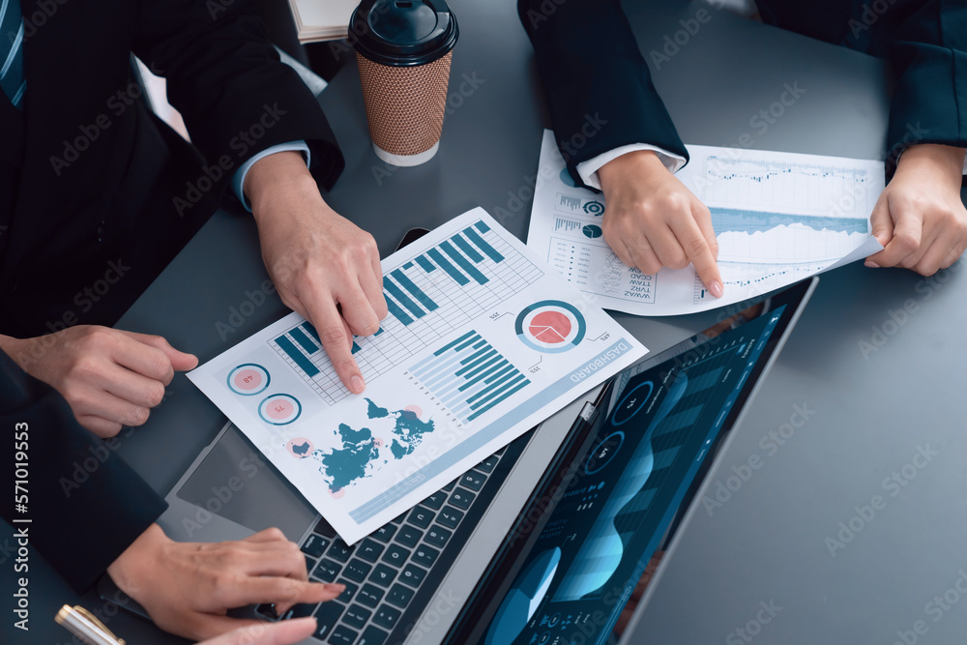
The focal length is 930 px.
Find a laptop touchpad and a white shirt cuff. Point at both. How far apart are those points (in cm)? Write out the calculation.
Laptop touchpad: at (247, 488), depth ≈ 69.9 cm
White shirt cuff: at (618, 152), depth ≈ 87.0 cm
Gap across the image ≈ 41.6 cm
Depth gap = 87.0 - 69.9 = 17.1 cm
Distance = √(gap across the image² + depth gap²) = √(41.6² + 17.1²) = 45.0 cm
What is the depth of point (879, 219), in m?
0.843
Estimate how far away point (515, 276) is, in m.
0.813
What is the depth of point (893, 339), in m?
0.800
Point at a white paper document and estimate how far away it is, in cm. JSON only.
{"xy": [421, 374], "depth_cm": 75.1}
